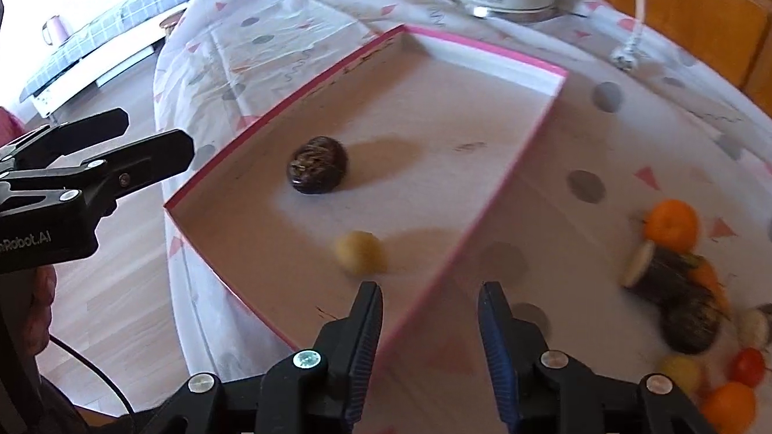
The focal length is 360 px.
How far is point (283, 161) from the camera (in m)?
0.27
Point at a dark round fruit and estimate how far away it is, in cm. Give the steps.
Position in the image: (319, 164)
Edges: (293, 185), (343, 147)
Span in the image = √((343 - 293)² + (185 - 147)²) = 63 px
True span ≈ 4.4 cm
Distance from the camera = focal length × true span / span in the image = 360 × 4.4 / 63 = 25.1 cm
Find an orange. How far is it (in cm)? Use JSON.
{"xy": [671, 224], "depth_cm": 19.6}
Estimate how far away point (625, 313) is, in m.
0.19
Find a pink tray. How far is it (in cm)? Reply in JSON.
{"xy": [435, 116], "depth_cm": 29.6}
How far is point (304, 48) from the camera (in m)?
0.40
